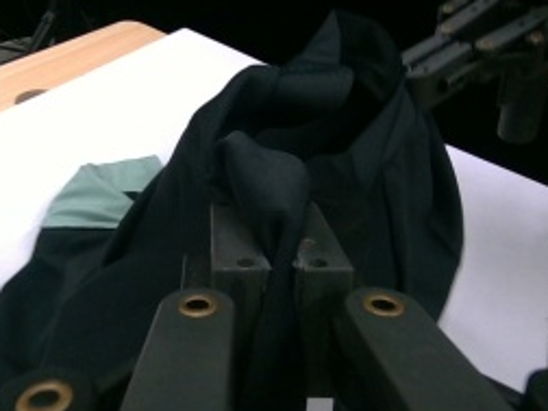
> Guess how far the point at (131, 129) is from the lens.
It's 17.8in away.
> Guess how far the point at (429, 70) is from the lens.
It's 9.4in away.
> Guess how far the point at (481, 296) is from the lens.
It's 16.1in away.
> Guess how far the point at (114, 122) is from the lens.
It's 17.8in away.
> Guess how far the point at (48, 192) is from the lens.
It's 14.3in away.
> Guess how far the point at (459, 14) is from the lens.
It's 10.7in away.
